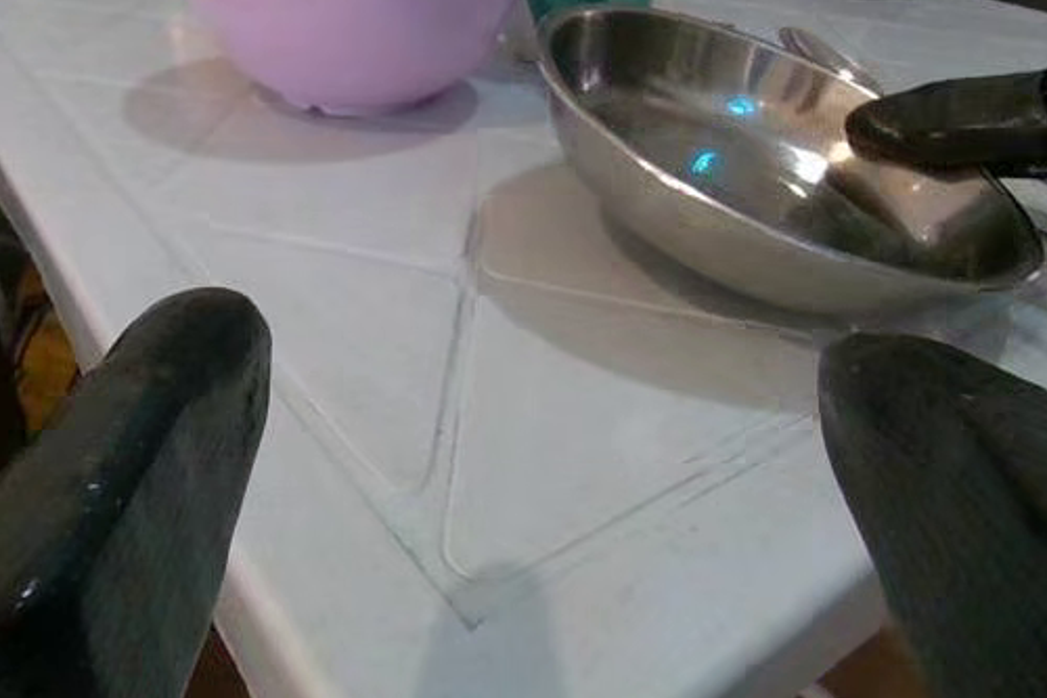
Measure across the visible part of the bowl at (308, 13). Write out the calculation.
Physical size ≈ 12.2 cm
Endpoints: (197, 13), (507, 13)
Size in the image = 507 − 197 = 310 px
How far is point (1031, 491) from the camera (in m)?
0.066
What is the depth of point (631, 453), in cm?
19.4
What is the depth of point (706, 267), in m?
0.243
